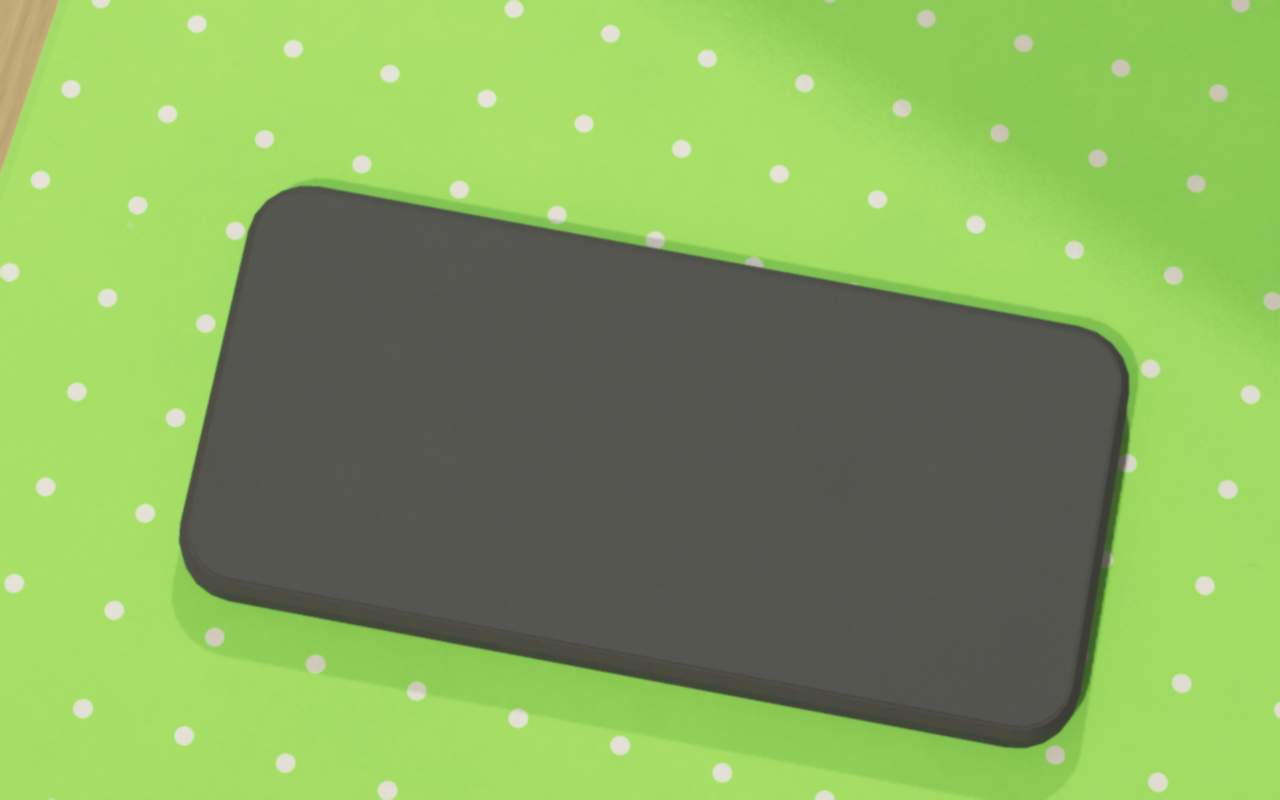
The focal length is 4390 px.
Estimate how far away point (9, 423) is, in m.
0.704
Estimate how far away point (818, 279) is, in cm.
70.6
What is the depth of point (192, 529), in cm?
69.0
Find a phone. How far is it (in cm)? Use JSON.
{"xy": [658, 466], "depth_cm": 69.4}
